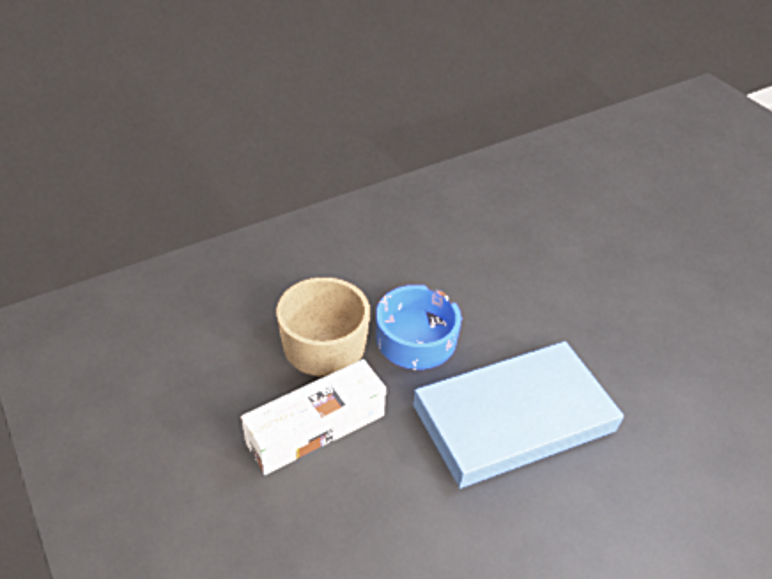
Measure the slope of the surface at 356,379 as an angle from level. 0°
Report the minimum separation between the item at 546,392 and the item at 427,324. 31 mm
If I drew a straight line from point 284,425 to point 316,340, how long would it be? 121 mm
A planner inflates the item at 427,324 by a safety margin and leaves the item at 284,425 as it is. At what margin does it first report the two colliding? 39 mm
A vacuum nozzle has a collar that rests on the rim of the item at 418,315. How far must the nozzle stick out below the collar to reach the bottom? 26 mm
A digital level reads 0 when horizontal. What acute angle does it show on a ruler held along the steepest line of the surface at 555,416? 0°
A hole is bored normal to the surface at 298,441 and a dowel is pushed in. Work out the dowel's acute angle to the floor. 1°
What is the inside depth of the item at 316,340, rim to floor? 40 mm
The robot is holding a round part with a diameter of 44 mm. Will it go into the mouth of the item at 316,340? yep
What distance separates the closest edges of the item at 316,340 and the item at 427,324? 8 mm
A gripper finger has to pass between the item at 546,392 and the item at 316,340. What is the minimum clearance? 63 mm
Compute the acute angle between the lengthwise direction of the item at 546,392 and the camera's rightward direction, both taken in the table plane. 24°
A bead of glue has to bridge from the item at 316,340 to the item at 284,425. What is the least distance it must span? 20 mm
